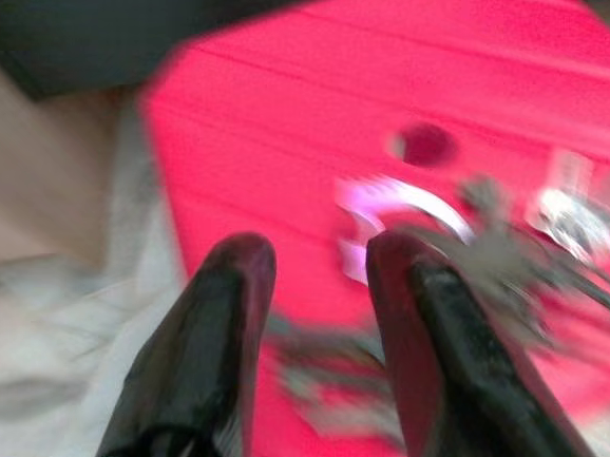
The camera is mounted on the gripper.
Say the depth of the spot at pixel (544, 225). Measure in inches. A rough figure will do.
7 inches.

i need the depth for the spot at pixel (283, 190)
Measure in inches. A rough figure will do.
8 inches.

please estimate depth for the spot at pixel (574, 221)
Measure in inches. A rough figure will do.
7 inches.

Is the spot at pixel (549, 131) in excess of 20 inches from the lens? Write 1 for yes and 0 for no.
0

